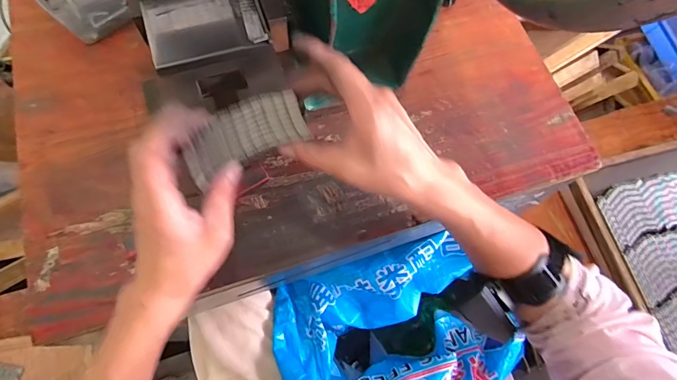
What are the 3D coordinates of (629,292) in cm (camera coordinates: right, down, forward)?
(41.1, 14.5, 55.9)

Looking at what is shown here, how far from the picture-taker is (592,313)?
12.35 inches

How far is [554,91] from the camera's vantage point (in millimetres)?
468

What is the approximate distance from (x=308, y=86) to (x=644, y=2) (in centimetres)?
20.6

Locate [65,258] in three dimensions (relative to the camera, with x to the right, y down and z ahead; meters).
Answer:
(-0.262, 0.066, 0.377)

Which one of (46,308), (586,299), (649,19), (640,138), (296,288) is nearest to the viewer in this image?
(649,19)

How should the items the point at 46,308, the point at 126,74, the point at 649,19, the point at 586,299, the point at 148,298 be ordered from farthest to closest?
the point at 126,74
the point at 46,308
the point at 586,299
the point at 148,298
the point at 649,19

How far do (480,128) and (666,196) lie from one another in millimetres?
382

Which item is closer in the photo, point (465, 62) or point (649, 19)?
point (649, 19)

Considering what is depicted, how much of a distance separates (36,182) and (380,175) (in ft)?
1.173

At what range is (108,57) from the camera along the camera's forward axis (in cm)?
45.8

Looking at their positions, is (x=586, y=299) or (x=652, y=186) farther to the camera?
(x=652, y=186)

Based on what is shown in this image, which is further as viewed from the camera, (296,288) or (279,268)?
(296,288)

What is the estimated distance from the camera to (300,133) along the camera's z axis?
0.944 ft

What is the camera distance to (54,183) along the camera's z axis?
0.400 m

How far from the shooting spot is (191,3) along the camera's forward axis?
341 mm

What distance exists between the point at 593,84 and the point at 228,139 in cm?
68.6

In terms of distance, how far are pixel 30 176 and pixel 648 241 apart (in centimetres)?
78.8

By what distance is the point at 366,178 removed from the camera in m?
0.280

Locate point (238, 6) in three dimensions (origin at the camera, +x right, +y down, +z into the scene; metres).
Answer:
(-0.089, -0.162, 0.347)

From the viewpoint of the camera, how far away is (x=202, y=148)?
0.947 feet

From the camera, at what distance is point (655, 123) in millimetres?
712

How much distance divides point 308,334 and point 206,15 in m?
0.384
